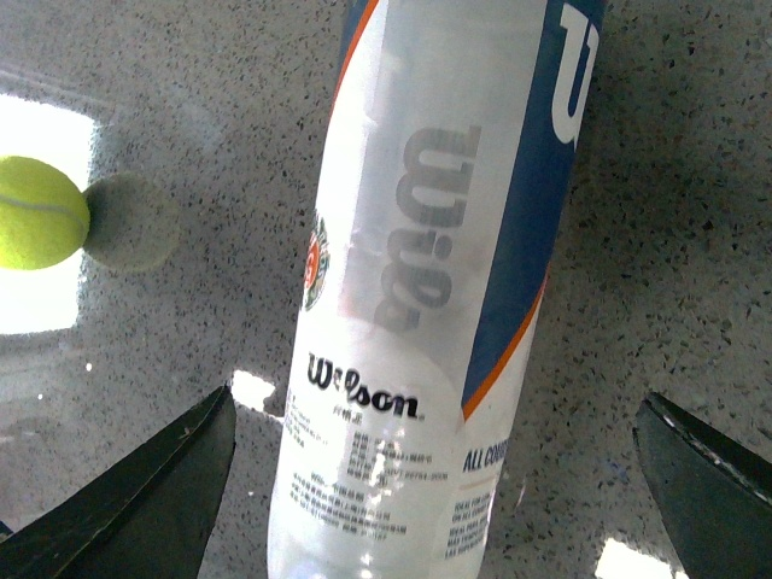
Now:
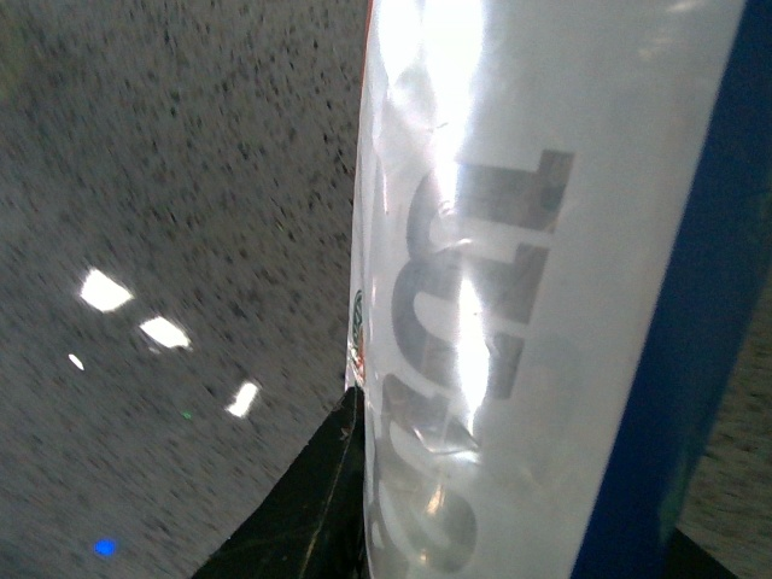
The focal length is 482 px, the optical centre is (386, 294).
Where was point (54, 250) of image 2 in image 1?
[246, 349]
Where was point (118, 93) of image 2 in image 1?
[262, 222]
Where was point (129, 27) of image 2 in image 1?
[257, 173]
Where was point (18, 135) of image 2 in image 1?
[202, 274]
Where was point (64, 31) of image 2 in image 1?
[215, 192]
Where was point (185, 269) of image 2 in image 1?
hidden
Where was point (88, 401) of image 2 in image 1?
hidden
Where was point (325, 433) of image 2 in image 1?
on the gripper
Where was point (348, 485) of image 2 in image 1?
on the gripper
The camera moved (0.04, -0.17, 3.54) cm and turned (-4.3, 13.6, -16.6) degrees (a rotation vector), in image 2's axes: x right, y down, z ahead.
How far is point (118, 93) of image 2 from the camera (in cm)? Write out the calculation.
Same point in image 1: (262, 222)
Lens distortion: small
Without the rotation = (262, 222) rotated by (4.3, -13.6, 16.6) degrees = (163, 123)
Parallax in x = 163 - 118 = 45 px
Pixels from centre = 163 - 386 = -223 px
Depth = (focal length * move right - pixels from centre * move ahead) / parallax = (482 * 0.04 - (-223) * 3.54) / 45 = (19.28 - (-789.42)) / 45 = 808.7 / 45 = 18.0 cm
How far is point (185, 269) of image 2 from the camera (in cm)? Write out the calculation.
Same point in image 1: hidden, so can't triangulate
Depth by eye: about 16.8 cm
